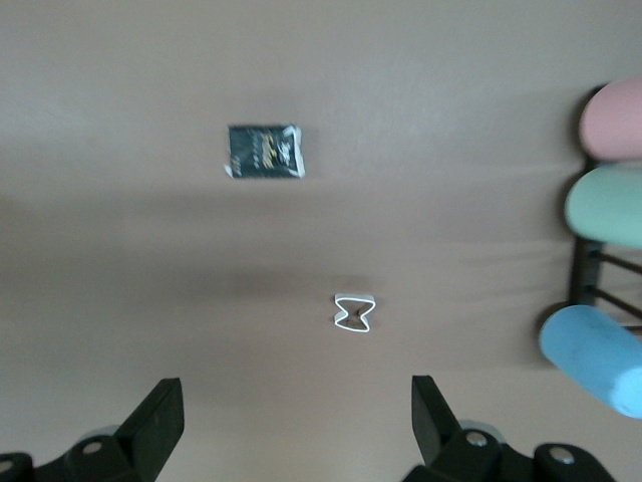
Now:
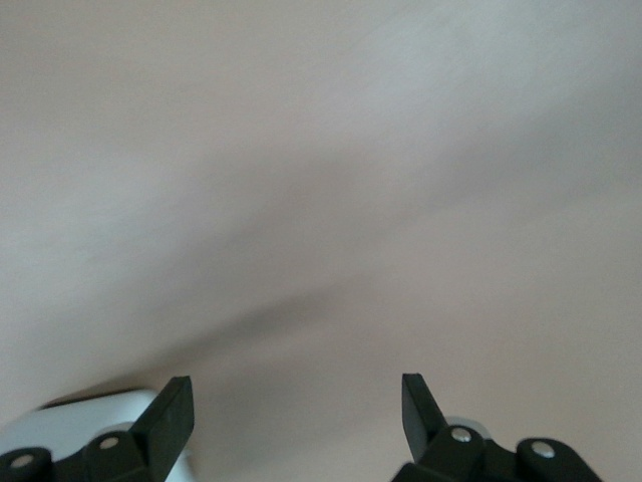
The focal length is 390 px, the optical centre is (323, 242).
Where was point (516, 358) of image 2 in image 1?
[213, 281]
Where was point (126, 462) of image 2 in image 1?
on the gripper
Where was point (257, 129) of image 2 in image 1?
[74, 26]
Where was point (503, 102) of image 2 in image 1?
[247, 84]
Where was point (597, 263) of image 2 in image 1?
[285, 229]
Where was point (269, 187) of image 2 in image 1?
[71, 73]
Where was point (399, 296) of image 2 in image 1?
[141, 196]
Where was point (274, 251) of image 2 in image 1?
[60, 123]
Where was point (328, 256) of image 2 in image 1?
[98, 143]
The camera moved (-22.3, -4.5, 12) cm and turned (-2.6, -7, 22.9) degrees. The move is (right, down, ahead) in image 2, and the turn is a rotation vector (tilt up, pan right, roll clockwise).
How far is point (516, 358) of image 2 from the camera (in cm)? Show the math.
In image 1: (213, 281)
Lens distortion: small
Without the rotation = (213, 281) rotated by (2.6, 7, -22.9) degrees = (282, 292)
Shift in x = 282 − 516 = -234 px
Pixels from centre = 282 − 323 = -41 px
Depth = (focal length × move right − pixels from centre × move ahead) ÷ shift = (390 × (-22.3) − (-41) × 12) ÷ (-234) = (-8697 − (-492)) ÷ (-234) = -8205 ÷ (-234) = 35.1 cm
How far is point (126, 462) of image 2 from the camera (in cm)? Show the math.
In image 1: it moves with the camera, so can't triangulate
Depth ≈ 9.6 cm
